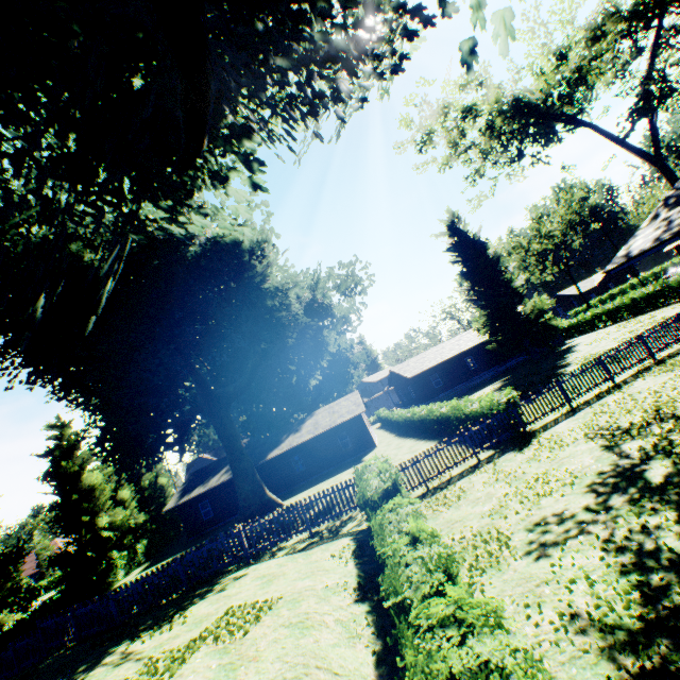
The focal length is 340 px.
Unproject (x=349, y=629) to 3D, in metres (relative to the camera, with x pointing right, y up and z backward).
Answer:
(0.18, -5.72, -6.72)

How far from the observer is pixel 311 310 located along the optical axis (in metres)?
30.9

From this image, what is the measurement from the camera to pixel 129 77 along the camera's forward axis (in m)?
6.21

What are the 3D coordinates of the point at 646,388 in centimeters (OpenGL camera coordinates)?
(1176, -186, -1305)

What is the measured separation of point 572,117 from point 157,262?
2733cm

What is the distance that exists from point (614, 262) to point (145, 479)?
5106 centimetres

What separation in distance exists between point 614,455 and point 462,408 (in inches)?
373

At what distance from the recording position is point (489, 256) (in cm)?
3894

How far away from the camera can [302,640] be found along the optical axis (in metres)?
6.32

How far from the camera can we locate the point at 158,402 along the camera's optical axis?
88.5ft

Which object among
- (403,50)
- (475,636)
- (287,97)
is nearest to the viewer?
(475,636)

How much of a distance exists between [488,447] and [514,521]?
23.9 feet

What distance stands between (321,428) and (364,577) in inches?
952

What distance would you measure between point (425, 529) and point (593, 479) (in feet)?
17.6

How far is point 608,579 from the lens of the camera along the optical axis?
18.2ft

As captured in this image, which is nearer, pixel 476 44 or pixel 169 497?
pixel 476 44

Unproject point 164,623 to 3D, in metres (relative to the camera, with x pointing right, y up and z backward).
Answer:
(-4.86, -7.83, -9.40)

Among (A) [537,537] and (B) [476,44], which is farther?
(A) [537,537]

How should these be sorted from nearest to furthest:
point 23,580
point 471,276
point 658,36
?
point 658,36
point 471,276
point 23,580

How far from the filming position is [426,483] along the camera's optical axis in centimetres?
1401

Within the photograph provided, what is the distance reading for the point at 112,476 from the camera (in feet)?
113

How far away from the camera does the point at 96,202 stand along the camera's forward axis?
6.13m

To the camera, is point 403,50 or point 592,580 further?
point 403,50
